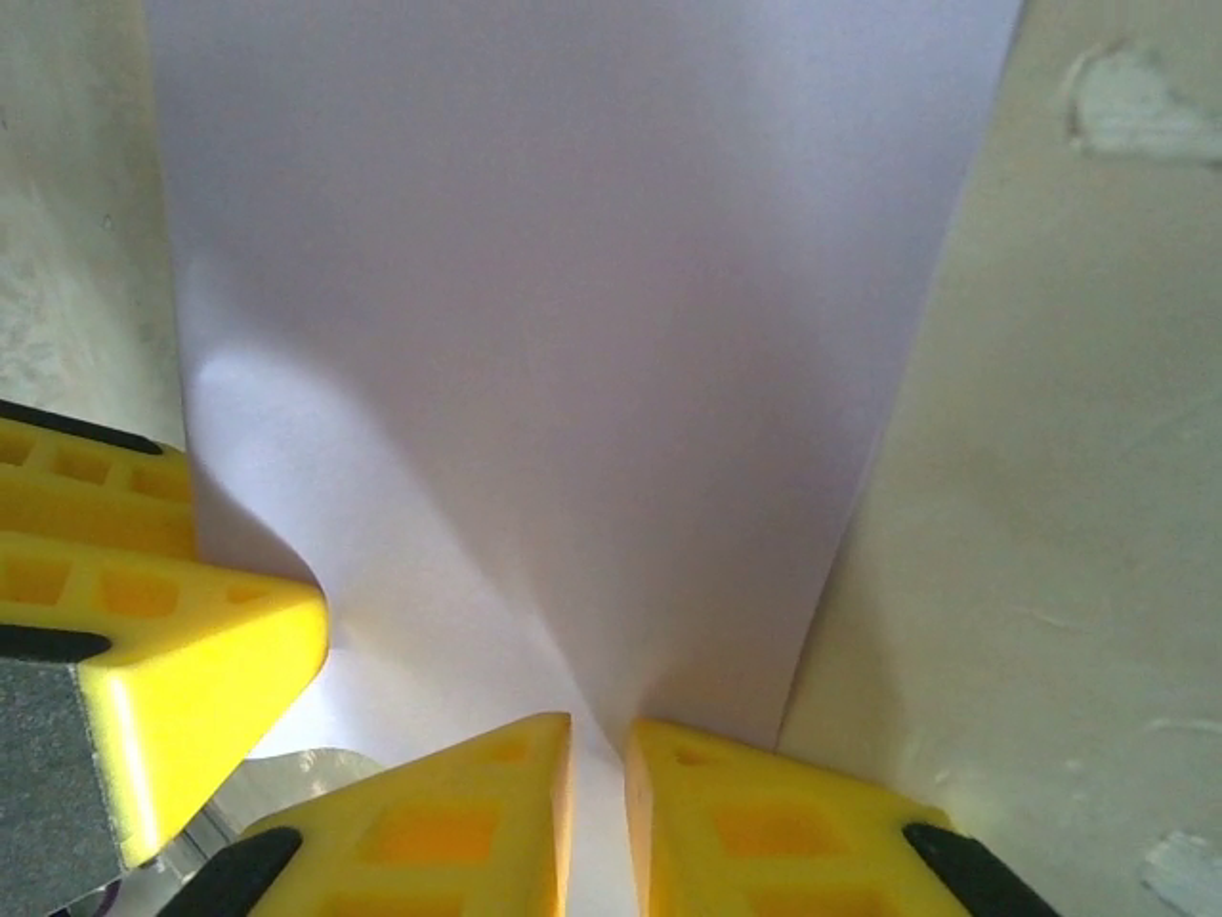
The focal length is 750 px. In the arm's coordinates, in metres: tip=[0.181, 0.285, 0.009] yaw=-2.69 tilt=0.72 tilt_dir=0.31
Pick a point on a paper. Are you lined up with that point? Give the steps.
Paper: pixel (554, 285)
Where the gripper would land if it went straight down: (616, 750)
Offset right in the picture ≈ -0.007 m
Offset up in the picture ≈ 0.057 m
Picture right, in the arm's axes = (cos(yaw), sin(yaw)) = (cos(-2.69), sin(-2.69)) = (-0.900, -0.436)
Picture up, in the arm's axes = (-sin(yaw), cos(yaw)) = (0.436, -0.900)
Move = offset right × picture right + offset up × picture up = -0.007 × (-0.900, -0.436) + 0.057 × (0.436, -0.900) = (0.031, -0.048) m
New position = tip + move = (0.181, 0.285) + (0.031, -0.048) = (0.212, 0.237) m
Length of the move = √(0.031² + (-0.048)²) = 0.057 m
Lined up (within 0.02 m)? 0.057 ≥ 0.02, so no
